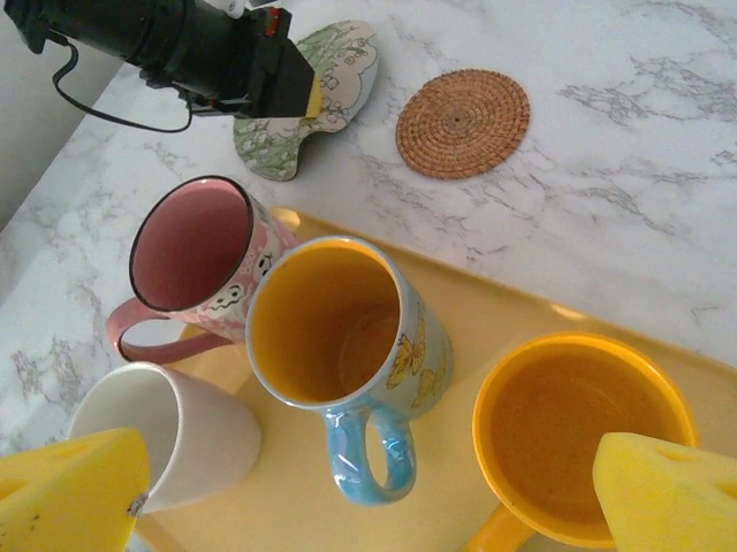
sideways and vertical correction to aim the gripper at the woven coaster at pixel (463,122)?
A) 7.3 centimetres right, 3.5 centimetres up
B) 7.3 centimetres left, 3.5 centimetres down
C) 7.3 centimetres left, 3.5 centimetres up
D) 7.3 centimetres right, 3.5 centimetres down
A
Where is the yellow tray at pixel (489,313) left-right relative to the gripper fingers, and how far?
A) 7.8 centimetres left
B) 7.8 centimetres right
B
gripper has to go right for the pink cup at pixel (190,246)?
A) Yes
B) No
B
Which is more near to the fingers, the illustrated coaster at pixel (335,59) or the blue-handled cup at pixel (340,346)?
A) the illustrated coaster
B) the blue-handled cup
B
gripper has to go right for the orange cup at pixel (564,427)?
A) Yes
B) No
A
